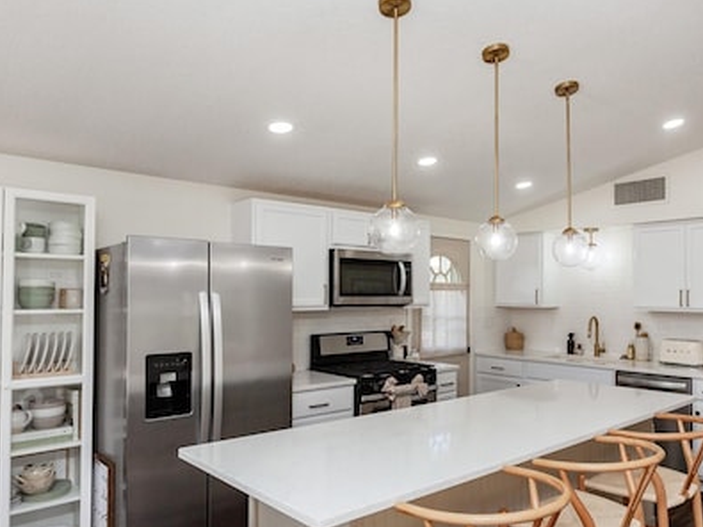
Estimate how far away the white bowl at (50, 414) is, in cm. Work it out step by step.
Opposite edges: (29, 410), (67, 410)
True span ≈ 20.1 cm
Span in pixels = 67 - 29 = 38 px
Focal length ≈ 580 px
Depth = focal length × true span / span in pixels = 580 × 20.1 / 38 = 306.8 cm
